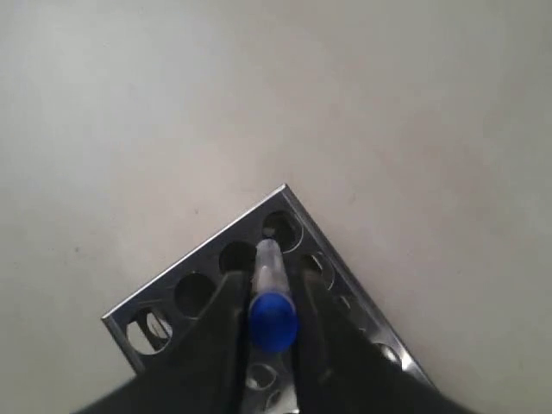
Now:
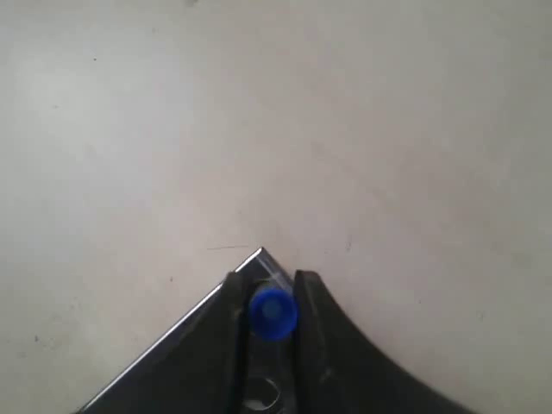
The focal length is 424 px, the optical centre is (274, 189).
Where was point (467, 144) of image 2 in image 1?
[469, 120]
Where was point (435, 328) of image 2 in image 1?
[419, 275]
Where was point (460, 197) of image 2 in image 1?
[457, 167]
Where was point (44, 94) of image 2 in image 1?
[92, 33]
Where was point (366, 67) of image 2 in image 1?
[388, 40]
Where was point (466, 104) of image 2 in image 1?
[474, 84]
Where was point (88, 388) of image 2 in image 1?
[119, 294]
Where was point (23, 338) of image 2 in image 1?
[65, 247]
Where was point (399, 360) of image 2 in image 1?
[386, 299]
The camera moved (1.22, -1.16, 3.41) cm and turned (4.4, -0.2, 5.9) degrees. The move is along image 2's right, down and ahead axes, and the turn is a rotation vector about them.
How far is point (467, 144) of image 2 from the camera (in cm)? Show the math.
Same point in image 1: (469, 120)
Lens distortion: small
With the camera's turn undone = (469, 120) rotated by (-4.4, 0.2, -5.9) degrees = (462, 133)
Shift in y = 133 − 144 = -11 px
Pixels from centre = 133 − 189 = -56 px
Depth = (focal length × move down − pixels from centre × move ahead) ÷ shift = (424 × (-1.16) − (-56) × 3.41) ÷ (-11) = (-491.84 − (-190.96)) ÷ (-11) = -300.88 ÷ (-11) = 27.4 cm
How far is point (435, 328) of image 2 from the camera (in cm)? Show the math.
Same point in image 1: (419, 275)
Lens distortion: small
With the camera's turn undone = (419, 275) rotated by (-4.4, 0.2, -5.9) degrees = (433, 294)
Shift in y = 294 − 328 = -34 px
Pixels from centre = 294 − 189 = 105 px
Depth = (focal length × move down − pixels from centre × move ahead) ÷ shift = (424 × (-1.16) − 105 × 3.41) ÷ (-34) = (-491.84 − 358.05) ÷ (-34) = -849.89 ÷ (-34) = 25.0 cm
